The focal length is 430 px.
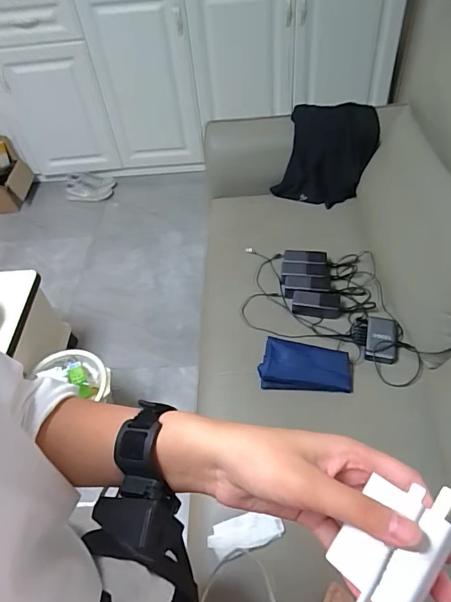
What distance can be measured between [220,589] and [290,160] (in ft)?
4.39

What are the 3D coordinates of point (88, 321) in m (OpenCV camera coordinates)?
(-0.593, 0.089, 1.870)

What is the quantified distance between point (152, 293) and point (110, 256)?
44.3 cm

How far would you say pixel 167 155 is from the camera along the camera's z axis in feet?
8.27

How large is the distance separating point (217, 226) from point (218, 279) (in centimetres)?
32.6

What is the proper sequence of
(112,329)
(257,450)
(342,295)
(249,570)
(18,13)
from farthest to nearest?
(18,13)
(112,329)
(342,295)
(249,570)
(257,450)

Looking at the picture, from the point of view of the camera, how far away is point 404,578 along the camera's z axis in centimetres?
22.5

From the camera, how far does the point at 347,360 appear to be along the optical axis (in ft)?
3.69

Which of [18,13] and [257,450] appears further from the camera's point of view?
[18,13]

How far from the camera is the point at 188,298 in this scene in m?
1.94

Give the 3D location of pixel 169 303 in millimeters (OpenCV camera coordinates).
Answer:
(-252, 13, 1943)

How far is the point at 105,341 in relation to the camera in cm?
181.7

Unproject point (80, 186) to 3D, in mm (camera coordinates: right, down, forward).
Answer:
(-866, -683, 2569)

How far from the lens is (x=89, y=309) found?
6.410 ft

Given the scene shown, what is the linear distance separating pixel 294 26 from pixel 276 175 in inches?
31.99

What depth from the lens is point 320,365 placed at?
1.09 meters

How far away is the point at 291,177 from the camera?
5.187ft

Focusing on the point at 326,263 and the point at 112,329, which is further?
the point at 112,329

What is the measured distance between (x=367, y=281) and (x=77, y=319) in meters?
1.23

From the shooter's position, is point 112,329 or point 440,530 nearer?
point 440,530

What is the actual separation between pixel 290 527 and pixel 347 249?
3.161ft

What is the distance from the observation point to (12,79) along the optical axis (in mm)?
2325

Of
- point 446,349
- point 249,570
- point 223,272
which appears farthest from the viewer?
point 223,272
